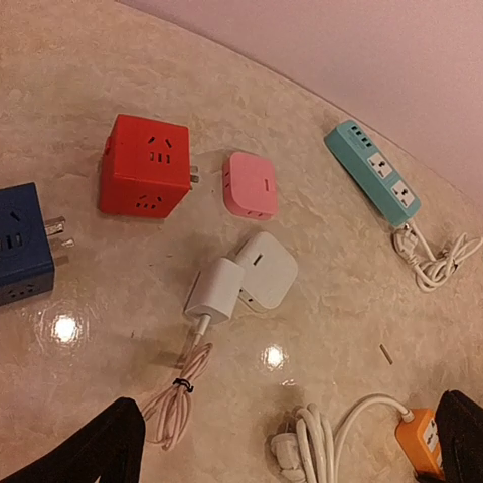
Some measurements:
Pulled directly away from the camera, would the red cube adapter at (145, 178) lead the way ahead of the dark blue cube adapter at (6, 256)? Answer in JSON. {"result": "yes"}
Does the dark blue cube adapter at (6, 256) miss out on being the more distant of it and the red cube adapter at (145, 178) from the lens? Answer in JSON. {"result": "yes"}
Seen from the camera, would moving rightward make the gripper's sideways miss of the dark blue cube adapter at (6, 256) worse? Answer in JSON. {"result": "yes"}
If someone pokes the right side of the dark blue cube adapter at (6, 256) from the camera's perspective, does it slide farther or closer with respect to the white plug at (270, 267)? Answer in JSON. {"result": "farther"}
